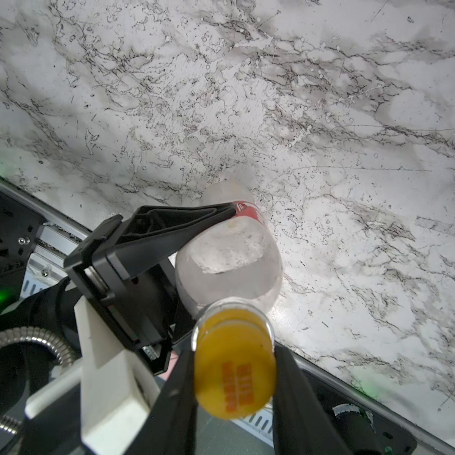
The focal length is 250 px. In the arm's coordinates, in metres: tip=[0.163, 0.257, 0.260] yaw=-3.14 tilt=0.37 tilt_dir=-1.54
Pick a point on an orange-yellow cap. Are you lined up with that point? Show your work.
Orange-yellow cap: at (233, 353)
Going straight down, the gripper lands at: (242, 366)
Offset right in the picture ≈ -0.003 m
Offset up in the picture ≈ 0.014 m
Picture right, in the arm's axes = (cos(yaw), sin(yaw)) = (cos(-3.14), sin(-3.14)) = (-1.000, -0.002)
Picture up, in the arm's axes = (-sin(yaw), cos(yaw)) = (0.002, -1.000)
Move = offset right × picture right + offset up × picture up = -0.003 × (-1.000, -0.002) + 0.014 × (0.002, -1.000) = (0.003, -0.014) m
Target = tip + move = (0.163, 0.257) + (0.003, -0.014) = (0.166, 0.243) m
Distance to move = √(0.003² + (-0.014)²) = 0.014 m
Lined up (within 0.02 m)? 0.014 < 0.02, so yes
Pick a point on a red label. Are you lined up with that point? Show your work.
Red label: at (241, 209)
Going straight down, the gripper lands at: (242, 366)
Offset right in the picture ≈ -0.003 m
Offset up in the picture ≈ 0.051 m
Picture right, in the arm's axes = (cos(yaw), sin(yaw)) = (cos(-3.14), sin(-3.14)) = (-1.000, -0.002)
Picture up, in the arm's axes = (-sin(yaw), cos(yaw)) = (0.002, -1.000)
Move = offset right × picture right + offset up × picture up = -0.003 × (-1.000, -0.002) + 0.051 × (0.002, -1.000) = (0.003, -0.051) m
Target = tip + move = (0.163, 0.257) + (0.003, -0.051) = (0.166, 0.206) m
Distance to move = √(0.003² + (-0.051)²) = 0.051 m
Lined up (within 0.02 m)? 0.051 ≥ 0.02, so no
